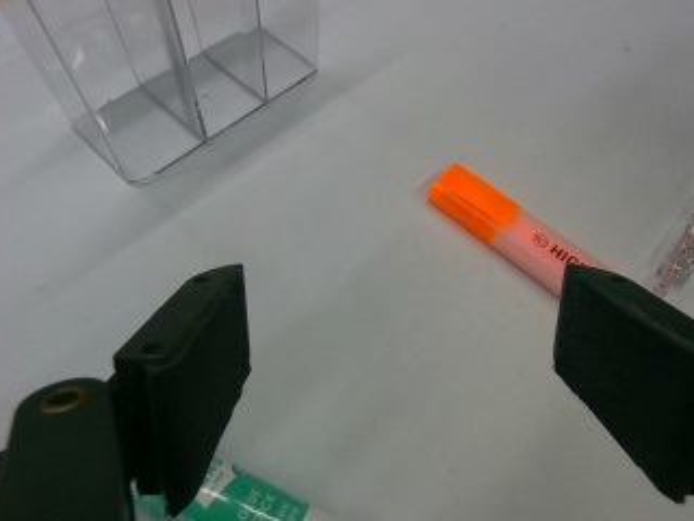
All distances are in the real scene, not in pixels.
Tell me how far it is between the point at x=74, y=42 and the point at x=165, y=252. About 9 centimetres apart.
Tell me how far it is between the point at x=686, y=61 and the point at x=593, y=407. About 33 centimetres apart.
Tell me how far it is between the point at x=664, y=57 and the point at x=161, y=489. About 38 centimetres apart.
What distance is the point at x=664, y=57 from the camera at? The point at x=664, y=57 sits about 31 centimetres away.
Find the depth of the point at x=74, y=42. The camera is 16 centimetres from the point at x=74, y=42.
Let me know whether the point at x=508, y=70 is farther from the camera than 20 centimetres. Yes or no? yes
